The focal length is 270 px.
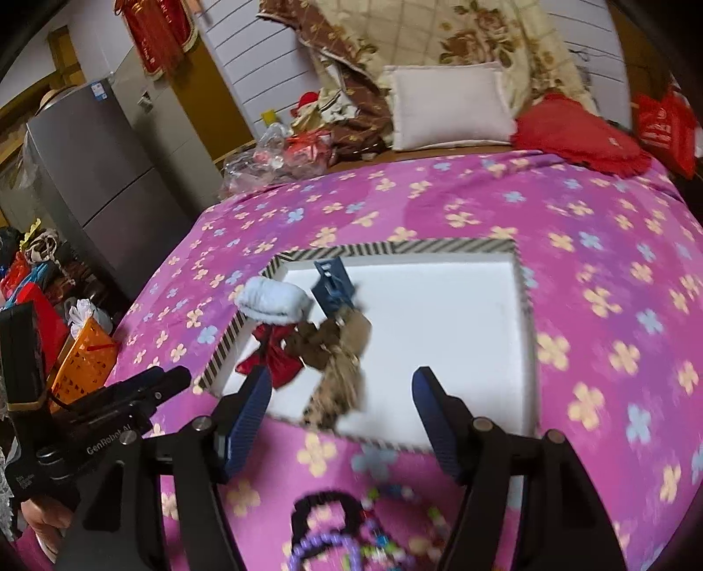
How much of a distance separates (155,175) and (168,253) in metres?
0.451

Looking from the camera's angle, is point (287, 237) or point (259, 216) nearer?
point (287, 237)

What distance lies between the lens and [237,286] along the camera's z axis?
0.421 meters

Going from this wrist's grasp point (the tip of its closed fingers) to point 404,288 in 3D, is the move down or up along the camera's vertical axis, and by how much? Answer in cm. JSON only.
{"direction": "up", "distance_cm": 5.0}

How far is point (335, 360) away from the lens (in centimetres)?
23.7

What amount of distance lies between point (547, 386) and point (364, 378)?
174 millimetres

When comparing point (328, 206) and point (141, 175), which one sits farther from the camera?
point (141, 175)

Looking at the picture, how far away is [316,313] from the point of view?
0.331 m

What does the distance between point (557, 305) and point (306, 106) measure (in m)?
1.059

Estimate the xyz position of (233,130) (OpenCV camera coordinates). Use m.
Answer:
(-0.529, -0.854, 1.076)

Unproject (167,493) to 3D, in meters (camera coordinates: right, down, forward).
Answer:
(-0.210, 0.236, 0.215)

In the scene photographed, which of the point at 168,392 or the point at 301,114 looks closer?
the point at 168,392

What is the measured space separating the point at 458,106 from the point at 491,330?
0.749 meters

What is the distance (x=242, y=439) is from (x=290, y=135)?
3.438 ft

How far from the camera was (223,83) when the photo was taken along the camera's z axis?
872 mm

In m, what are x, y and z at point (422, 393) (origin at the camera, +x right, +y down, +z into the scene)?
(0.035, 0.039, 0.105)

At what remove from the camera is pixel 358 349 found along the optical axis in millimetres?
260

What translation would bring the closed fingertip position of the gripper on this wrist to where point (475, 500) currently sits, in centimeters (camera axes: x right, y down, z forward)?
(3.2, 1.2, -8.4)

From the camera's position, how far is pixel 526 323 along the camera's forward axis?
199mm

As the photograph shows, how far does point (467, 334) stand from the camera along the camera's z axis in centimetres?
23.8

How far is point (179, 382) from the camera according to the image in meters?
0.173

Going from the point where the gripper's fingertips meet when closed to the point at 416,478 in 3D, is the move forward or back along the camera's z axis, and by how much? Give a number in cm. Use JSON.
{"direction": "forward", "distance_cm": 4.0}

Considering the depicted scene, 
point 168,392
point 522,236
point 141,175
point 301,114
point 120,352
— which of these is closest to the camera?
point 168,392

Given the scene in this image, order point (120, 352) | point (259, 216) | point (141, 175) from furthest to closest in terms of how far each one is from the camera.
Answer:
point (141, 175) > point (259, 216) > point (120, 352)

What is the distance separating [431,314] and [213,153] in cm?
147.8

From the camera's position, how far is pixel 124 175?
917 mm

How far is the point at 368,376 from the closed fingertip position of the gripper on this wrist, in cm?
12.8
